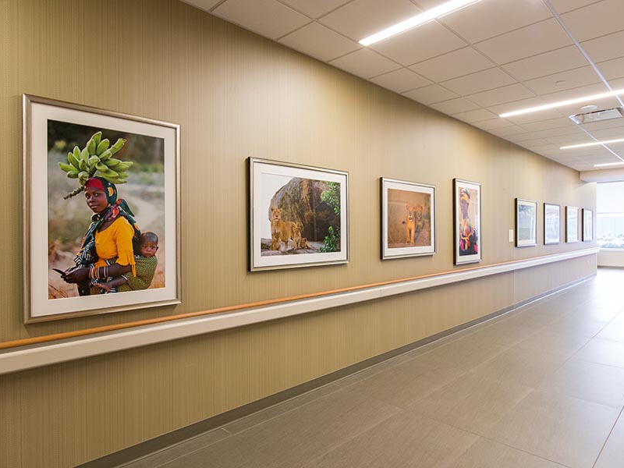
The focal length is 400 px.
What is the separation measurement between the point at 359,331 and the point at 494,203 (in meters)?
4.08

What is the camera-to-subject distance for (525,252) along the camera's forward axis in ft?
26.7

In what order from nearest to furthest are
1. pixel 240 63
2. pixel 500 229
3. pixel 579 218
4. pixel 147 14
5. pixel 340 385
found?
1. pixel 147 14
2. pixel 240 63
3. pixel 340 385
4. pixel 500 229
5. pixel 579 218

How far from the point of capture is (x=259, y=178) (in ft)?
11.0

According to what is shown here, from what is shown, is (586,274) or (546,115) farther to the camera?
(586,274)

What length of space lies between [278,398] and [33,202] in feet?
8.05

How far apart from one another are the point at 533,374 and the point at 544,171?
6449 mm

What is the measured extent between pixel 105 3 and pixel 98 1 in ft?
0.14

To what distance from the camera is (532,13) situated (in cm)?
307

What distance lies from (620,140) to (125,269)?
8.72 meters

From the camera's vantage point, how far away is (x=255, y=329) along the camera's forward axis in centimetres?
335

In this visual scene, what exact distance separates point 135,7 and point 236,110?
96 centimetres

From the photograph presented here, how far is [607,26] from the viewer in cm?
327

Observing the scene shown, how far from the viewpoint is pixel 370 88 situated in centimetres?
451

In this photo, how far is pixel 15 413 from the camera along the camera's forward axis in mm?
2159

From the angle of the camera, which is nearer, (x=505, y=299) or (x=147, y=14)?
(x=147, y=14)

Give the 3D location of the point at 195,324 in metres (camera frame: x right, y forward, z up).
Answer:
(-0.84, 2.86, -0.65)

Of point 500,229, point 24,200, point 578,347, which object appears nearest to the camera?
point 24,200

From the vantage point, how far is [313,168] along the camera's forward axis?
381 cm

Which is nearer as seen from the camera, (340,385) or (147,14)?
(147,14)

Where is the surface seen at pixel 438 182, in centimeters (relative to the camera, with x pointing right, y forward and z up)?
(176, 564, 71)

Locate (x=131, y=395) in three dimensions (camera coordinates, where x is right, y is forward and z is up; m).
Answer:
(-1.20, 2.62, -1.07)

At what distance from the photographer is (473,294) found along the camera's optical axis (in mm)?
6386
